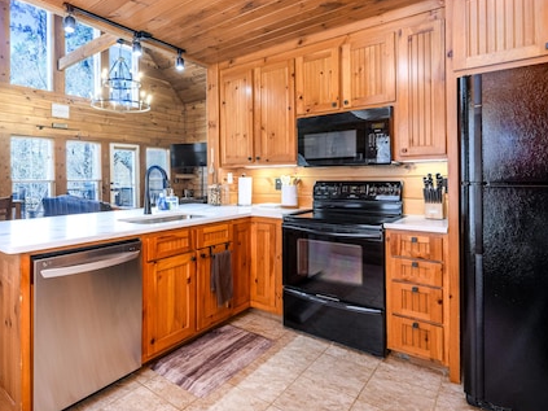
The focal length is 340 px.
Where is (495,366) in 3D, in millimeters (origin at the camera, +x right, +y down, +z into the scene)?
(1132, 830, 2067)

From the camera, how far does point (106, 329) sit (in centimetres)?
186

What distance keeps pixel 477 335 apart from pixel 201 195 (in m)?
6.68

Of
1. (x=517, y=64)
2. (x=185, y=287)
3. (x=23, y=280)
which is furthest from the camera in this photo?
(x=185, y=287)

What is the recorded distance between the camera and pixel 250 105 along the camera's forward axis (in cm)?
343

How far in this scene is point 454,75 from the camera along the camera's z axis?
220 cm

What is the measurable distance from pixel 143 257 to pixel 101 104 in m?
2.60

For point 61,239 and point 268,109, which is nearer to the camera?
point 61,239

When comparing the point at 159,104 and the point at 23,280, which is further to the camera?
the point at 159,104

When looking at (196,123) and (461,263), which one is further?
(196,123)

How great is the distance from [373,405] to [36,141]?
6311 millimetres

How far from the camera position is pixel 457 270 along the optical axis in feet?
7.64

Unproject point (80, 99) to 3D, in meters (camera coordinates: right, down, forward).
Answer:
(-3.77, -2.07, 5.98)

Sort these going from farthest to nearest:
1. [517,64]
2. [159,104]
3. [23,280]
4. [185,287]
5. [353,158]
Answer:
[159,104] > [353,158] > [185,287] > [517,64] > [23,280]

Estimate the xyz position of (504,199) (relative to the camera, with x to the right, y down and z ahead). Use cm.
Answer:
(116, -5, 197)

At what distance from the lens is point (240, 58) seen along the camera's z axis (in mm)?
3471

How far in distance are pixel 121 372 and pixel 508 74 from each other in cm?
271

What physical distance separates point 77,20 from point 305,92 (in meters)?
2.00

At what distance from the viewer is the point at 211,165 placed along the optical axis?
149 inches

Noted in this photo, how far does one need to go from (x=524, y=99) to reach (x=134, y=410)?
261 centimetres

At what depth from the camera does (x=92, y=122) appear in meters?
6.21

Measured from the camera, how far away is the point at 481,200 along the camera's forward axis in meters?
2.02

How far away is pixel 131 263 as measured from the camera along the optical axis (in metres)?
1.95
